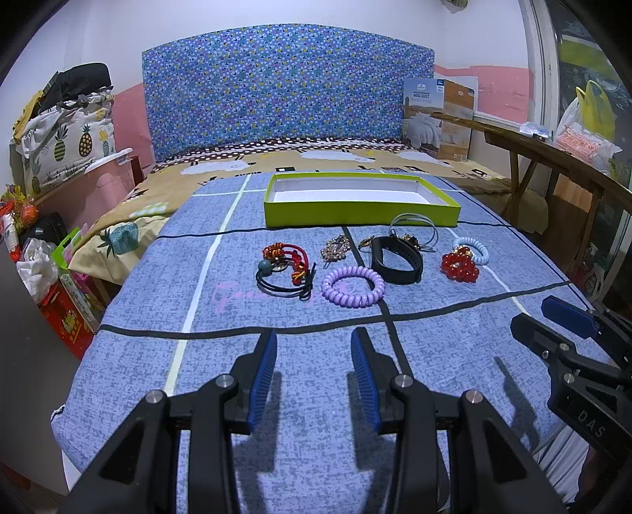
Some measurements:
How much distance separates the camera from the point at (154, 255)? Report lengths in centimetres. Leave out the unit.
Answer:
24.6
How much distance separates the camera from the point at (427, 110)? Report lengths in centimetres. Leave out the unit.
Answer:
109.4
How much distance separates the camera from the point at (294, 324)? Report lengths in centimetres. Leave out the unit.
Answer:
17.5
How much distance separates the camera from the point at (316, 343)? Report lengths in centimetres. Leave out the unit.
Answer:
16.1
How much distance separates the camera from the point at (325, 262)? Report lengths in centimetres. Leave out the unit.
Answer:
24.0
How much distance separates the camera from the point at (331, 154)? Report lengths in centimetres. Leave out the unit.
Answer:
106.4
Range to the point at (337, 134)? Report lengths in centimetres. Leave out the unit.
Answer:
139.4
